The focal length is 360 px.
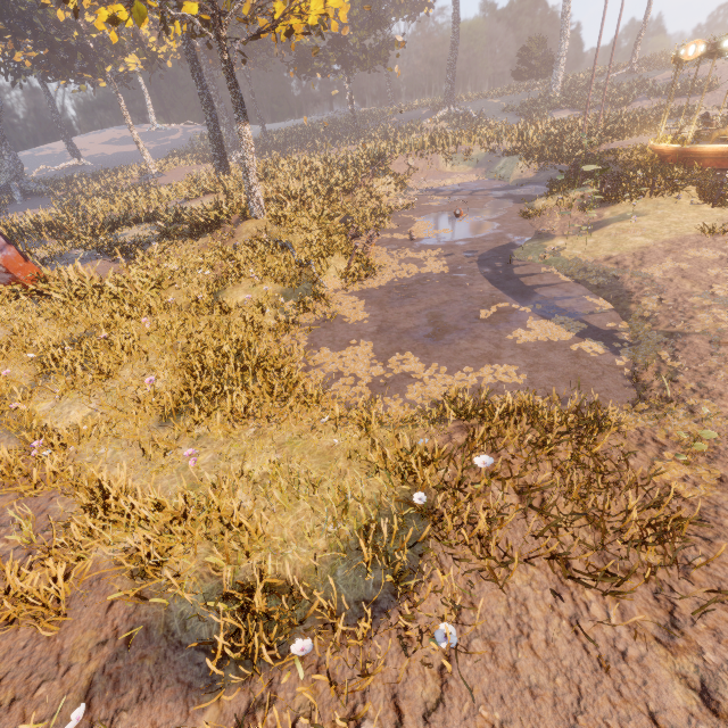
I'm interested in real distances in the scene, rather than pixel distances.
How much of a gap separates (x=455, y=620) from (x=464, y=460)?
1.76 m

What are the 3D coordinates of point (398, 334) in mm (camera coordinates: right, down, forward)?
(862, -721, 9047)

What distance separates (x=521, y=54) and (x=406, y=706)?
2402 inches

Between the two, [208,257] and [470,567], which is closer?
[470,567]

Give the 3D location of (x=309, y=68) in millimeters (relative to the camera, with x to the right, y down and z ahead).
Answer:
(-6466, -35326, 43562)

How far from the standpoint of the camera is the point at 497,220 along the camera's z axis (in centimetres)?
1666

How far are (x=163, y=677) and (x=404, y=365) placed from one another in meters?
5.99

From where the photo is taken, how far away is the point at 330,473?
15.8ft

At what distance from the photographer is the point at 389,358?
820 centimetres

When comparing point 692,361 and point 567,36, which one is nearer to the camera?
point 692,361

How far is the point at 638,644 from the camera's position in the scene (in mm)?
3240

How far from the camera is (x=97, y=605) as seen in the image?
3.94m

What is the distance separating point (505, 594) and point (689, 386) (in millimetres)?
4963

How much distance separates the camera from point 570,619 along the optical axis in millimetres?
3422

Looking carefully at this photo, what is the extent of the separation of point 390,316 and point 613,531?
6.94 m

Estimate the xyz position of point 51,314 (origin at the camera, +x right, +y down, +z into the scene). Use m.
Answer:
(-9.77, -1.55, 11.39)

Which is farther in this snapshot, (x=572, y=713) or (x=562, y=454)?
(x=562, y=454)

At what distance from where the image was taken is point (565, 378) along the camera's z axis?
6.94 meters

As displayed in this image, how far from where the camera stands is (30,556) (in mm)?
4492

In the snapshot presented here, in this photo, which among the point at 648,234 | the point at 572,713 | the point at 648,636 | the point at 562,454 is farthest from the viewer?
the point at 648,234

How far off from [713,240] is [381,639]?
44.2ft

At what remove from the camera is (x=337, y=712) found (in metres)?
2.97

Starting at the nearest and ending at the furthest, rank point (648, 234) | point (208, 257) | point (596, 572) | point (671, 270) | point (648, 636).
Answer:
point (648, 636)
point (596, 572)
point (671, 270)
point (648, 234)
point (208, 257)
